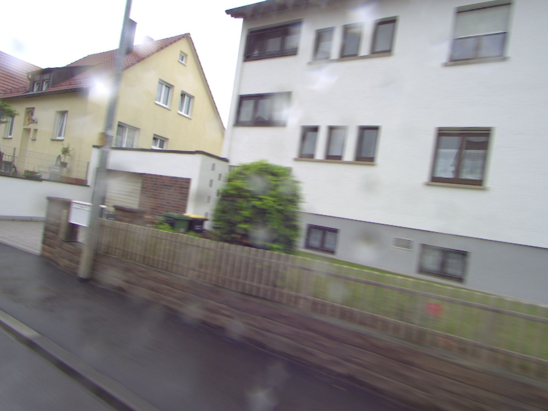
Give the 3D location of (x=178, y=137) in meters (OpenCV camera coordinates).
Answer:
(-5.37, -3.64, 19.13)

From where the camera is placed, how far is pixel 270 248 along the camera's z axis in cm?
402

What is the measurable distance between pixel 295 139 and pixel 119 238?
592 cm

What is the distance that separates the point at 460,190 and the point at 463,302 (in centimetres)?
341

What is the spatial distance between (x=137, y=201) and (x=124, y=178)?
1.19 meters

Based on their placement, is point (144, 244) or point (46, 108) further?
point (46, 108)

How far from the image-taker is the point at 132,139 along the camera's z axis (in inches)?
695

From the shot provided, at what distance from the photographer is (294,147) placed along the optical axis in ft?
32.1

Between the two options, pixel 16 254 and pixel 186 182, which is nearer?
pixel 16 254

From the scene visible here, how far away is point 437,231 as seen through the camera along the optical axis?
24.7ft

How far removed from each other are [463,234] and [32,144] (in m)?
19.7

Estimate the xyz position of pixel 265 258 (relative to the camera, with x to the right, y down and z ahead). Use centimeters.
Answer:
(-9, 57, 371)

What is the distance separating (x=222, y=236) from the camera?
436cm

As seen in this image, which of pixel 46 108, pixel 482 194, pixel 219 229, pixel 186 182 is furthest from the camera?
pixel 46 108

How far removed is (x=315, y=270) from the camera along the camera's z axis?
562 centimetres

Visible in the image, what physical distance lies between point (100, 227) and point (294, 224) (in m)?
3.24

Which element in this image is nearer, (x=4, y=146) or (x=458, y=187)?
(x=458, y=187)

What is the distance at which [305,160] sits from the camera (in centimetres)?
954

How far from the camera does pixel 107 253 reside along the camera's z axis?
5.37m

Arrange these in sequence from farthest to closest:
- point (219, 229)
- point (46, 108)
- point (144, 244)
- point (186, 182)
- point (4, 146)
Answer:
point (4, 146) → point (46, 108) → point (186, 182) → point (144, 244) → point (219, 229)

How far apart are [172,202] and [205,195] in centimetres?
117

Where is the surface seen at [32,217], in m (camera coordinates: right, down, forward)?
(-8.33, 0.40, 11.71)

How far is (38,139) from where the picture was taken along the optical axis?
17065mm
